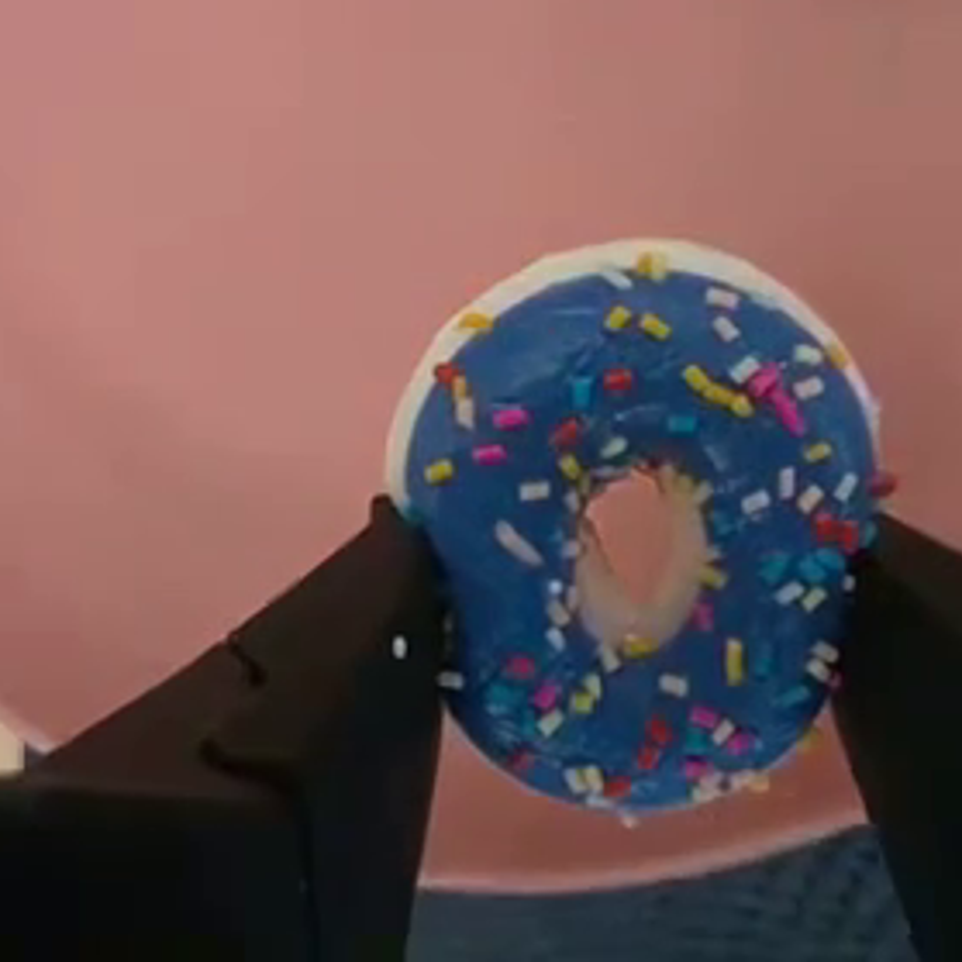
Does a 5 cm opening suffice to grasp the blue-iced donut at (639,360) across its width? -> Yes
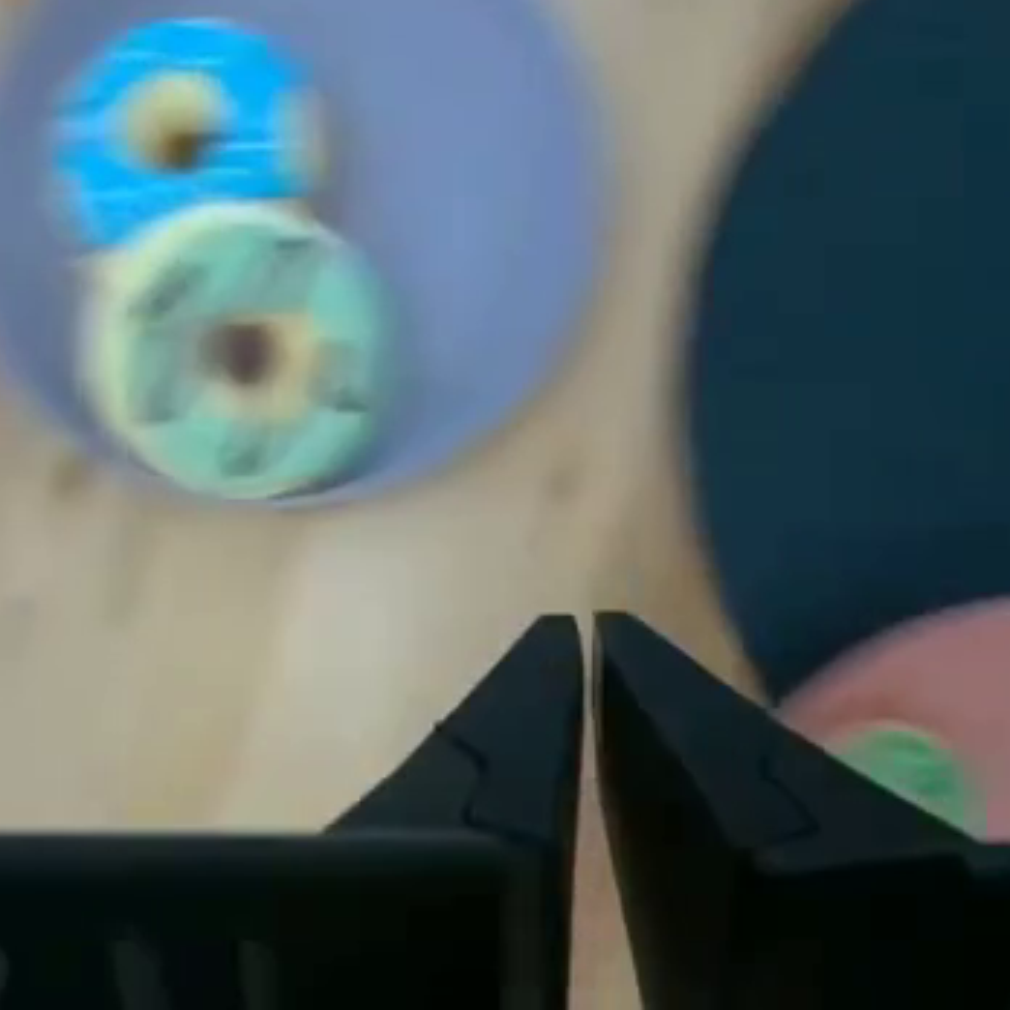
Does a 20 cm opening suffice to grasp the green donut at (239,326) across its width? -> Yes
